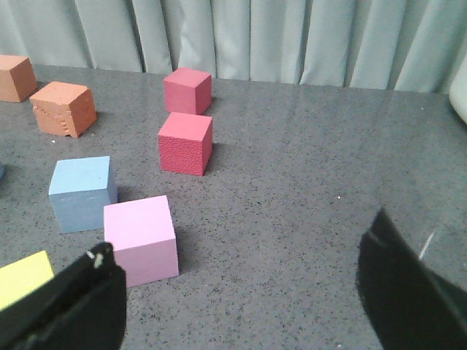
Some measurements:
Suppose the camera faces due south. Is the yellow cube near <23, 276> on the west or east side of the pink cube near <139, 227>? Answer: East
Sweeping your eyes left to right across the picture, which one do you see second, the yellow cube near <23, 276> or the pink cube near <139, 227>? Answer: The pink cube
